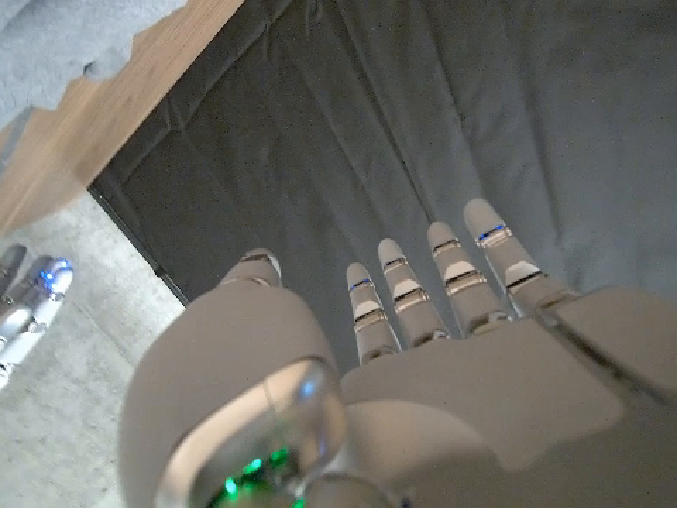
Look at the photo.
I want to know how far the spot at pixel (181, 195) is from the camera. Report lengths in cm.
75.1
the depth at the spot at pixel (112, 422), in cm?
83.2
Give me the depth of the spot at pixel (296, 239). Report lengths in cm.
68.7
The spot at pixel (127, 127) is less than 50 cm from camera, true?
No.
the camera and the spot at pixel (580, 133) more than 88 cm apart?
No.
